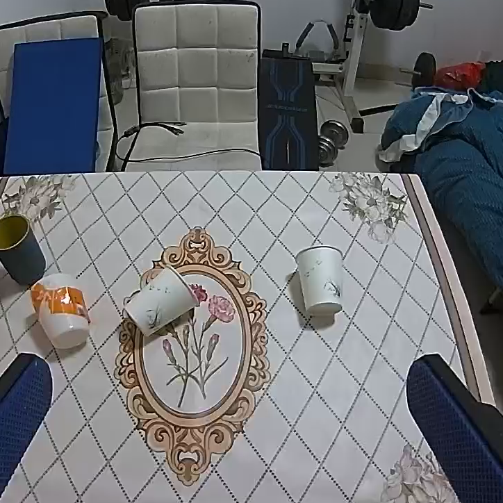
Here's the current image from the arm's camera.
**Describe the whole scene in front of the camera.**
Several cups sit on a table covered with a white, diamond-patterned cloth that has a floral design in an ornate oval frame. Some of the cups are white with a printed pattern, one is orange and white, and one is dark with a yellowish inside. Behind the table are a white padded chair, dumbbells and other weight-training equipment, and blue bedding on the right.

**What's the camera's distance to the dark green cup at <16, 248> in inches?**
Approximately 22.8 inches

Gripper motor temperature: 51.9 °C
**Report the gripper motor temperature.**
The gripper motor temperature is 51.9 °C.

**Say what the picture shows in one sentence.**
The picture shows a few cups on a table with a floral, diamond-patterned cover, with chairs and exercise weights in the background and dark blue gripper fingers at the edges.

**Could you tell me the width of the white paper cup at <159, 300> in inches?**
Approximately 3.5 inches

